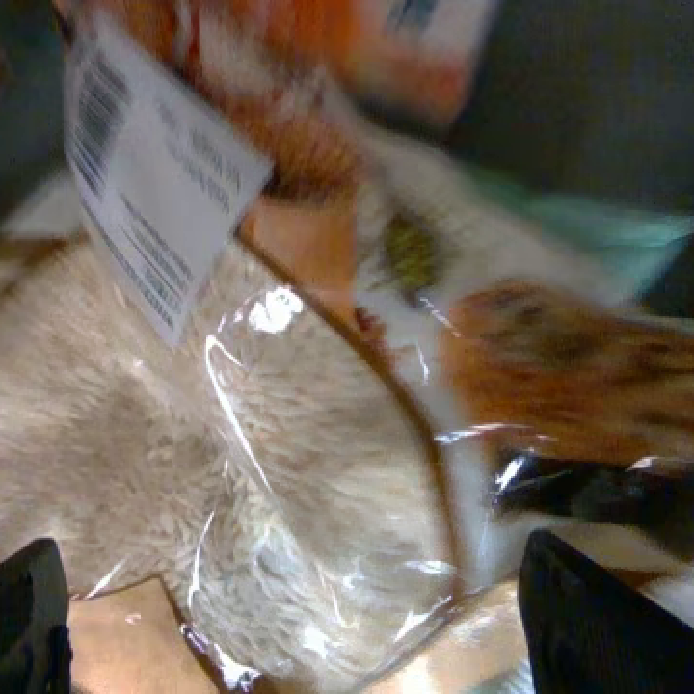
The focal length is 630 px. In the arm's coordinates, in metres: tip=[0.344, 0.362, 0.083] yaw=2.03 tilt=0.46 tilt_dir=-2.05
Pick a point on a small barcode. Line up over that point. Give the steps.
Small barcode: pixel (105, 87)
Where the gripper would land: (316, 533)
Offset right in the image ≈ -0.042 m
Offset up in the image ≈ 0.080 m
Image right, in the arm's axes = (cos(yaw), sin(yaw)) = (cos(2.03), sin(2.03)) = (-0.443, 0.896)
Image up, in the arm's axes = (-sin(yaw), cos(yaw)) = (-0.896, -0.443)
Move = offset right × image right + offset up × image up = -0.042 × (-0.443, 0.896) + 0.080 × (-0.896, -0.443) = (-0.053, -0.073) m
New position = tip + move = (0.344, 0.362) + (-0.053, -0.073) = (0.291, 0.289) m
Distance to move = √((-0.053)² + (-0.073)²) = 0.090 m
Already lined up (within 0.02 m)? 0.090 ≥ 0.02, so no
